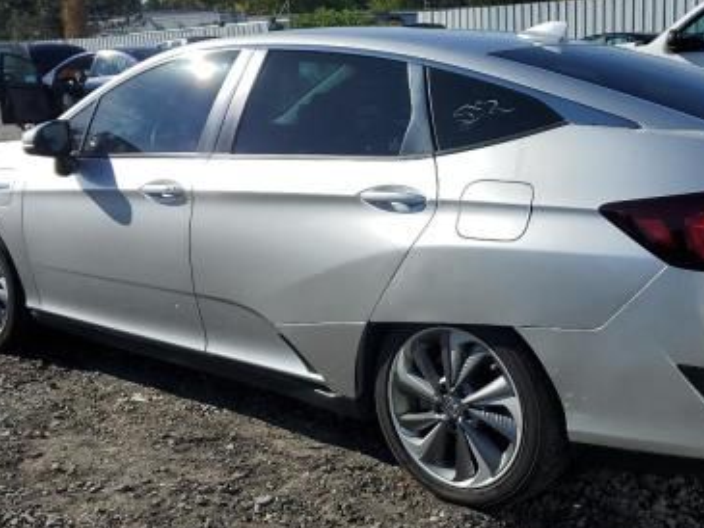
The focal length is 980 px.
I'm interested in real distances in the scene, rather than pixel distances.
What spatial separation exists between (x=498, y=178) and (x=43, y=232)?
2485 mm

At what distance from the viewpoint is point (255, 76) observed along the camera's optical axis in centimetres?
396

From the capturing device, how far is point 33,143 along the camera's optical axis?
14.9 ft

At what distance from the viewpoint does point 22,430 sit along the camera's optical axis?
426 centimetres

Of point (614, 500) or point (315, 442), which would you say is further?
point (315, 442)

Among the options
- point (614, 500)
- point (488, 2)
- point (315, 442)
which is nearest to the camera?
point (614, 500)

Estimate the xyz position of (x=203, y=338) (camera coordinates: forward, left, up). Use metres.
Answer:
(3.99, 0.59, -0.30)

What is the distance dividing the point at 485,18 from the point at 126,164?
27.5 m

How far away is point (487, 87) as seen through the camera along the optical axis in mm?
3232

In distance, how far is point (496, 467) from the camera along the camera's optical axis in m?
3.19

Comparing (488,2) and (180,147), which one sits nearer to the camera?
(180,147)

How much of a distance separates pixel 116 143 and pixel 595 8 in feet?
81.7

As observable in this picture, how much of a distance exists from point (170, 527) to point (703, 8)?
8.51 m

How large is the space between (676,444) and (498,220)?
2.77ft

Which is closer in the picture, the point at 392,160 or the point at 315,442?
the point at 392,160

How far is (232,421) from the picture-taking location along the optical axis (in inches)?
166

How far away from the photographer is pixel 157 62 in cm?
438

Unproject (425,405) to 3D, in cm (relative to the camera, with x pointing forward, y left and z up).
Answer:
(337, -25, -49)

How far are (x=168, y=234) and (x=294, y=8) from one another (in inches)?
3036

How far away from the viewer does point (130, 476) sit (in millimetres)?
3757

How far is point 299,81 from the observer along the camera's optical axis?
381cm

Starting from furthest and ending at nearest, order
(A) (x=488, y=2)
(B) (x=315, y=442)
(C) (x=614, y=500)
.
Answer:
(A) (x=488, y=2) → (B) (x=315, y=442) → (C) (x=614, y=500)

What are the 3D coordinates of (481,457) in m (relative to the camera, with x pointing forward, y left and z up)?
(3.22, -0.43, -0.64)
